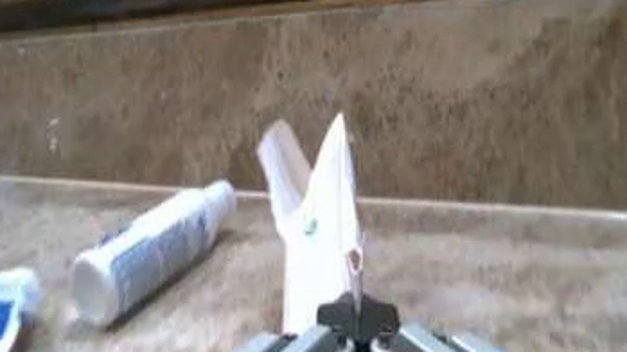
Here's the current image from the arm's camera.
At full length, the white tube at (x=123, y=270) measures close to 13.6 centimetres.
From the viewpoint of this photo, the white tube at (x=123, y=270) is 36.7 centimetres away.
